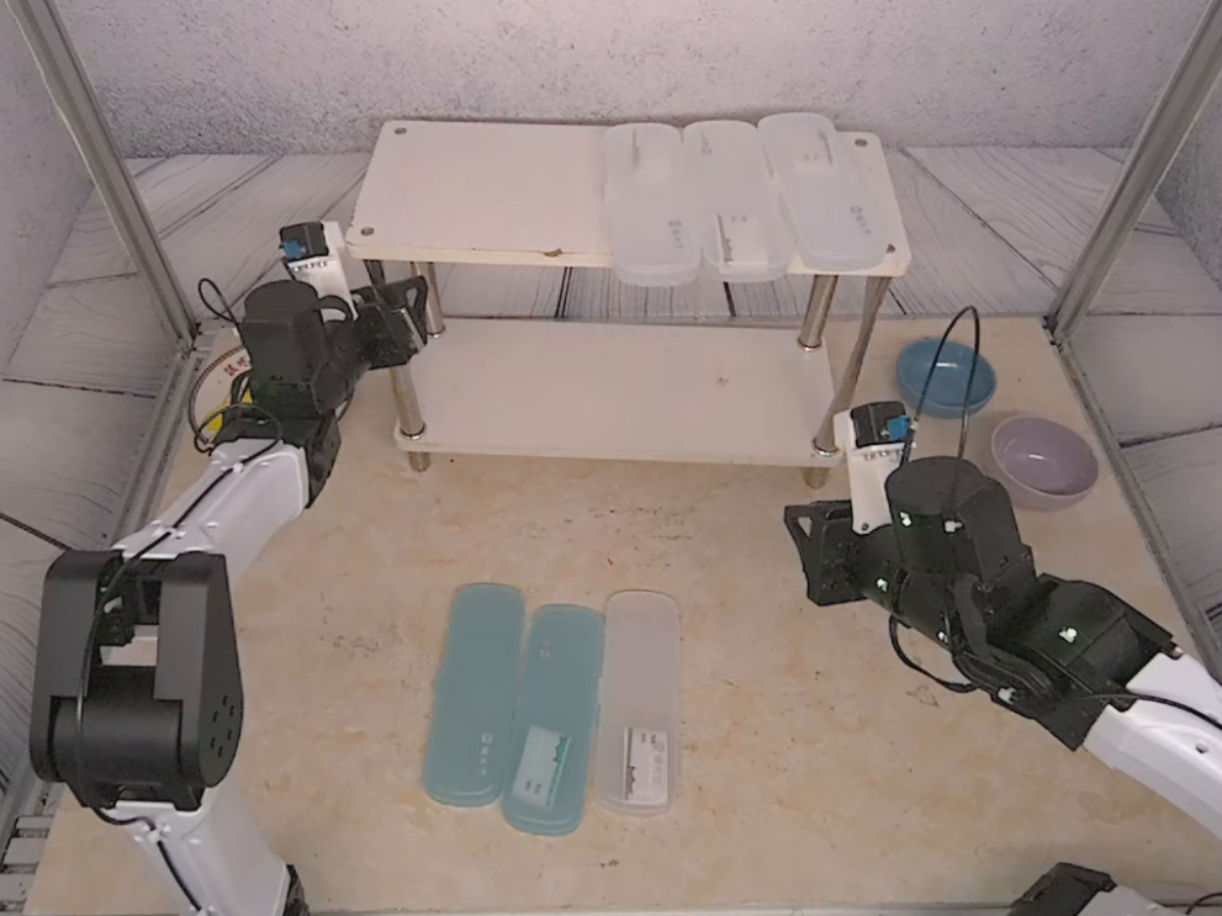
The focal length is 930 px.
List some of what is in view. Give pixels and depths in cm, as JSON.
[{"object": "purple ceramic bowl", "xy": [1038, 462], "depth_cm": 105.3}, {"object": "teal pencil case", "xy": [472, 711], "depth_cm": 89.0}, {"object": "blue ceramic bowl", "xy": [939, 377], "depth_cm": 113.2}, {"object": "white two-tier shelf", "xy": [511, 317], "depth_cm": 127.6}]
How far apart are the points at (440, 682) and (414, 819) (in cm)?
12.8
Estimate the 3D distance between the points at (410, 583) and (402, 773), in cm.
20.1
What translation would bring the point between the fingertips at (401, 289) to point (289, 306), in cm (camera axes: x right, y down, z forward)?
-4.9, 3.5, -20.1
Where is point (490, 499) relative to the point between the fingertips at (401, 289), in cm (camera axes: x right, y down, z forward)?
7.5, 22.5, 14.4
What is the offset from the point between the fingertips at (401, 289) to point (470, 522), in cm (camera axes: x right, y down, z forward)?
5.4, 24.8, 12.7
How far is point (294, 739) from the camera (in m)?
0.885
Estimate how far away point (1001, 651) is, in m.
0.538
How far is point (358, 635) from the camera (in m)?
0.953
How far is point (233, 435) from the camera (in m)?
0.696
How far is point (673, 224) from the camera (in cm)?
80.7
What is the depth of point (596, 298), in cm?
125.4
